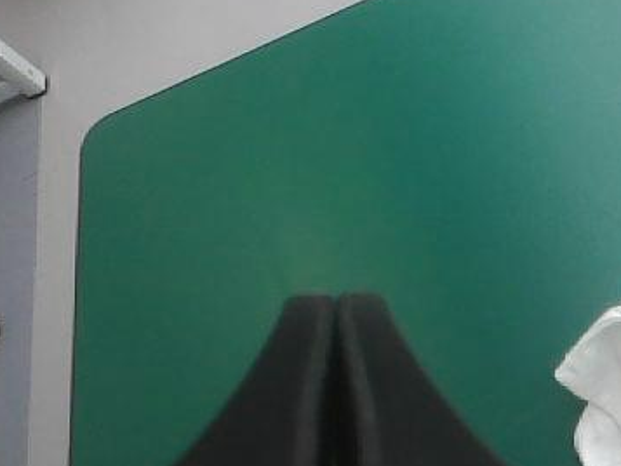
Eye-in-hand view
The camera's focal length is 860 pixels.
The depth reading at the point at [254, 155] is 0.65 m.
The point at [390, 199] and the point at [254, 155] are 0.13 m apart.
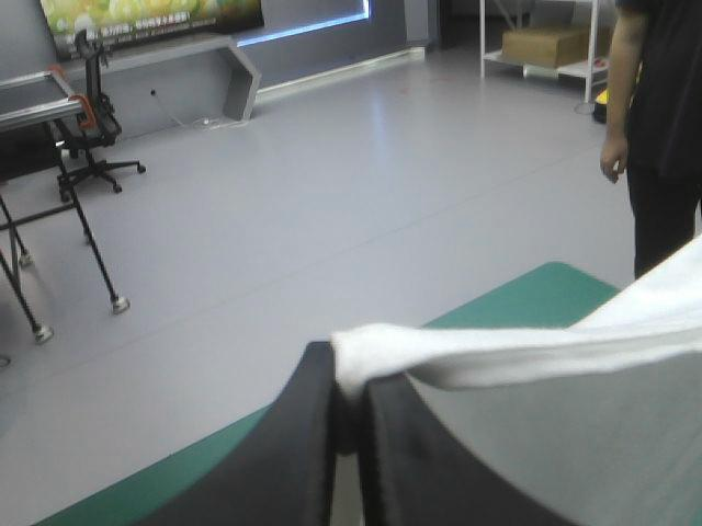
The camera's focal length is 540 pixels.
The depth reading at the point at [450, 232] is 2.85 m.
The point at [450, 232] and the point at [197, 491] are 2.84 m apart.
